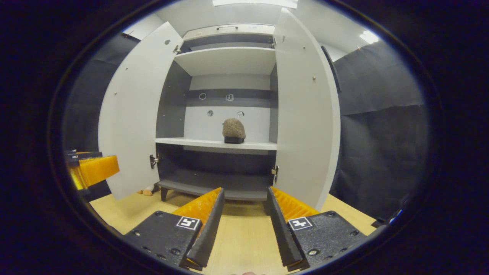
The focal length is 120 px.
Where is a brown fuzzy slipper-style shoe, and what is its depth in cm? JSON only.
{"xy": [233, 128], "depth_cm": 36.3}
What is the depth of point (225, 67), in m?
0.568
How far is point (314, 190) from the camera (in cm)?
14.9
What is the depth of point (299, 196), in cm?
19.3
